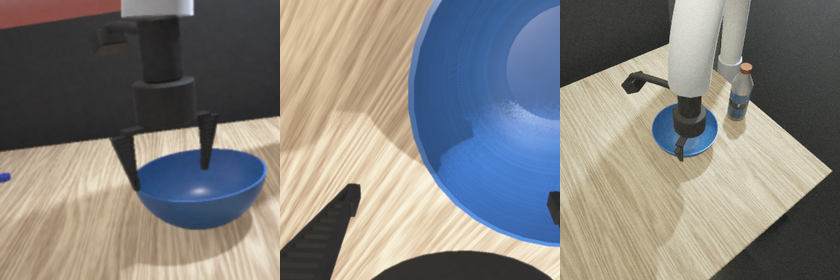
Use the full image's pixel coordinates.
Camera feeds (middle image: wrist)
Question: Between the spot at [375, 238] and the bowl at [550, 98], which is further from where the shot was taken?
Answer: spot at [375, 238]

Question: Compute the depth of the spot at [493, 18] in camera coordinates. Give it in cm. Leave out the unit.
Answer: 21.7

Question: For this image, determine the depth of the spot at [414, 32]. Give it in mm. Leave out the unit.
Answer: 238

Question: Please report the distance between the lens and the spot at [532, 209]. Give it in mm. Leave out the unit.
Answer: 236

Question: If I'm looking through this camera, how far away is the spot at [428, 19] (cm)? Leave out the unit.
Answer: 16.9

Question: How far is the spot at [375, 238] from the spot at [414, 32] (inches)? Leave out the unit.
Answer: 6.8

